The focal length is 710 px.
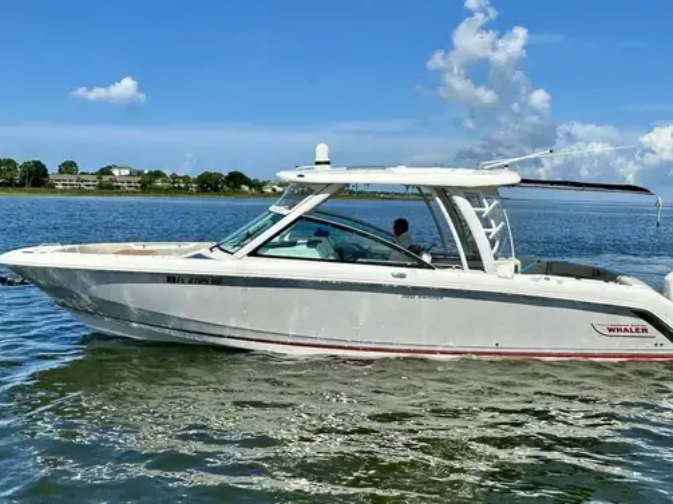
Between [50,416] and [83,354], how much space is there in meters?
2.45

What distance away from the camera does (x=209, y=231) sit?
43655mm

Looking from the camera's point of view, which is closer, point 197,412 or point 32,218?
point 197,412

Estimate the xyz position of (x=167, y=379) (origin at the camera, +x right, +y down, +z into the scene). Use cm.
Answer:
(-200, 151, 852)

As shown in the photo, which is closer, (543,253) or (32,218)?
(543,253)

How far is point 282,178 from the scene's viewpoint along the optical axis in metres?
9.56

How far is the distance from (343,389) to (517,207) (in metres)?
3.75

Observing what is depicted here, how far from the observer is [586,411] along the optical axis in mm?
7731

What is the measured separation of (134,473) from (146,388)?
232 centimetres

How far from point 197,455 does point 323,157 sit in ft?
15.5

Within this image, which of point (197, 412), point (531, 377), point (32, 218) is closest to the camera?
point (197, 412)

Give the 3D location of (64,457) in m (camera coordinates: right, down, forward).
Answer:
(-2.34, 1.78, 6.23)

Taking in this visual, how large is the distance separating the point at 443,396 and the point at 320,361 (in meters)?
1.85

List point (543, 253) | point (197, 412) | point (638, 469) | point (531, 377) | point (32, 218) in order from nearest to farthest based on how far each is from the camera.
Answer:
point (638, 469) < point (197, 412) < point (531, 377) < point (543, 253) < point (32, 218)

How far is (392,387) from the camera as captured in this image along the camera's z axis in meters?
8.32

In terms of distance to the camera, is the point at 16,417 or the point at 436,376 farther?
the point at 436,376

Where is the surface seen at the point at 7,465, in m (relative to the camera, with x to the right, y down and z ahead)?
(-2.75, 1.79, 6.05)

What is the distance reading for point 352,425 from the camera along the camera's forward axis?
7.10 meters

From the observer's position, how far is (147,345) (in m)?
9.85

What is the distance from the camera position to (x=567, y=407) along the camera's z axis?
7.83 meters

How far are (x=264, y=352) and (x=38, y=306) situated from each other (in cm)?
635

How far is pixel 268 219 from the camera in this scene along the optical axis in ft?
30.6

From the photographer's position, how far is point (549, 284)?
8.89 meters
